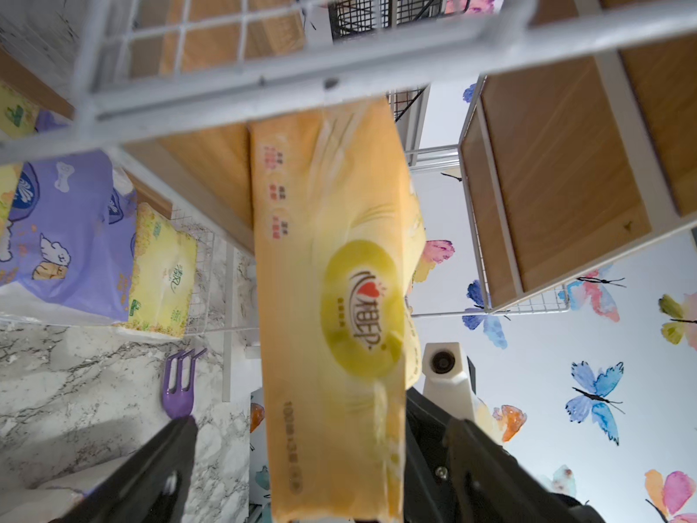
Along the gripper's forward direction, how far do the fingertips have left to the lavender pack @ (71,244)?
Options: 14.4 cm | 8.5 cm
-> 14.4 cm
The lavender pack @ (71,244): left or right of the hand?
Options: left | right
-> left
